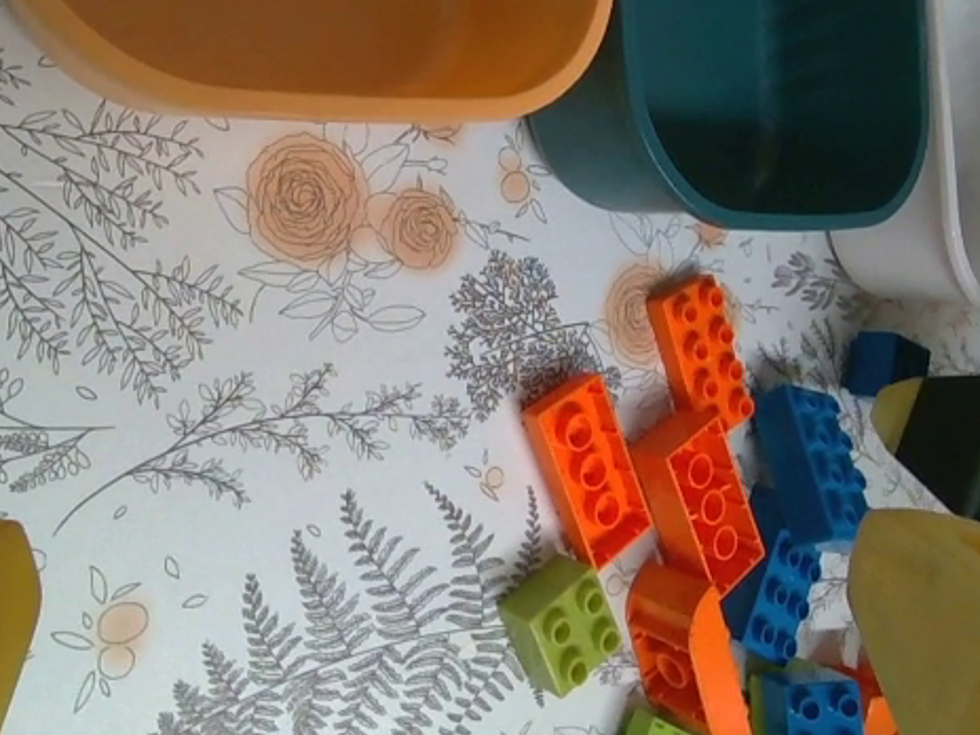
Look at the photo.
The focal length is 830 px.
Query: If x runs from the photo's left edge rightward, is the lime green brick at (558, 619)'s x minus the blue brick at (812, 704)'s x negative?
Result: yes
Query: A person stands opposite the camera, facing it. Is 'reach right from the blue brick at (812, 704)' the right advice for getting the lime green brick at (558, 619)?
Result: yes
